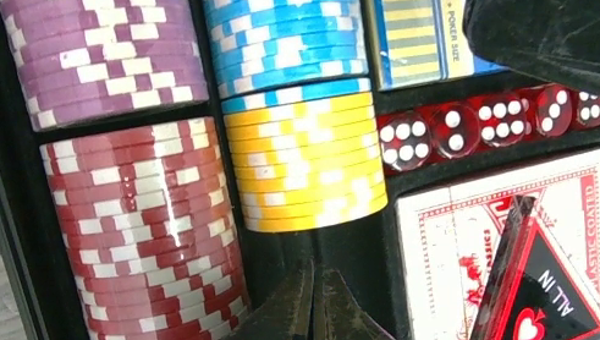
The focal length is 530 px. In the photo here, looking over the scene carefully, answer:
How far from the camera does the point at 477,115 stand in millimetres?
167

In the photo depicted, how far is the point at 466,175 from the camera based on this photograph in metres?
0.172

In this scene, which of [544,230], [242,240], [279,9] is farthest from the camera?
[544,230]

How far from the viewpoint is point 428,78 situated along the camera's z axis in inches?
6.16

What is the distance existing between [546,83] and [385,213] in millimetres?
75

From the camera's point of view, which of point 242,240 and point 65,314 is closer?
point 65,314

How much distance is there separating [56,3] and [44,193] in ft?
0.143

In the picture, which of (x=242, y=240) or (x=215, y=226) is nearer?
(x=215, y=226)

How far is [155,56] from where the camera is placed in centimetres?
11.2

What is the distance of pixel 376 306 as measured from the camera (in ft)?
0.547

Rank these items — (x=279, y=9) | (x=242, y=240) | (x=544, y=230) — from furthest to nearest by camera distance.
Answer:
(x=544, y=230)
(x=242, y=240)
(x=279, y=9)

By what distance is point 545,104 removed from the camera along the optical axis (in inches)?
6.84

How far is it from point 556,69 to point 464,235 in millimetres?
92

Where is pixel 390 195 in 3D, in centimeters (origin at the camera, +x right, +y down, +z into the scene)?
(2.7, 0.8, 15.8)

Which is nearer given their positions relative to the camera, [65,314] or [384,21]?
[65,314]

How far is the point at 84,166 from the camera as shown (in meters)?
0.110

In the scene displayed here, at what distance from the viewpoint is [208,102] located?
0.137m

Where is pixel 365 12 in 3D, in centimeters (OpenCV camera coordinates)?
(1.8, -4.3, 14.9)

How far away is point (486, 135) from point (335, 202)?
68mm

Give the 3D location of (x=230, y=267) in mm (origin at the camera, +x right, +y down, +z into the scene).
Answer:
(-16, 23, 126)

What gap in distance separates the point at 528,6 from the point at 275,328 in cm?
6.6

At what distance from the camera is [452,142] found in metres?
0.163

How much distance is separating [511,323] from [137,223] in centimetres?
12.5
